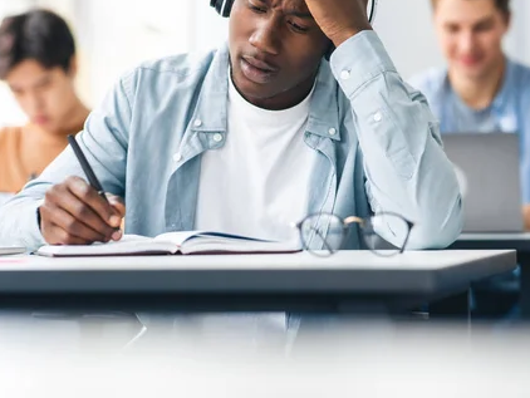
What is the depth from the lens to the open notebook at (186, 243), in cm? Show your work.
Opposite edges: (42, 246), (299, 241)
Physical span across the line of sight ~ 32.8 cm
Span in the image = sqrt((299 - 42)**2 + (246 - 241)**2) = 257 px
Focal length ~ 1040 px
Distance from the camera = focal length * physical span / span in the image = 1040 * 32.8 / 257 = 132.7 cm
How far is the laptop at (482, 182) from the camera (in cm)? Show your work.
Opposite edges: (482, 132), (482, 232)
Physical span across the line of sight ~ 22.9 cm
Span in the image = 232 - 132 = 100 px
Distance from the camera = focal length * physical span / span in the image = 1040 * 22.9 / 100 = 238.2 cm
